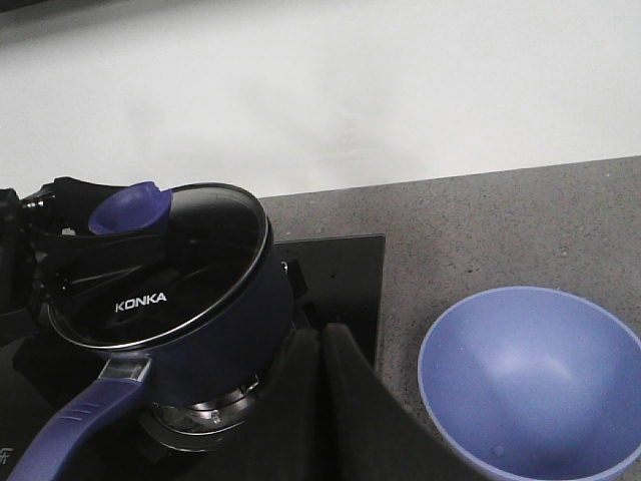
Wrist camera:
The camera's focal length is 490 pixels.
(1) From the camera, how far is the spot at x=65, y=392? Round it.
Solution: approximately 51 cm
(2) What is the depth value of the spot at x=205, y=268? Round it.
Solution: approximately 36 cm
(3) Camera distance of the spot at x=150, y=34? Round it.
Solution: approximately 55 cm
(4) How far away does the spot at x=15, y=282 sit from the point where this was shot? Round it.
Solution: approximately 29 cm
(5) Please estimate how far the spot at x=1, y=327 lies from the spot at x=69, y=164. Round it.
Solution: approximately 45 cm
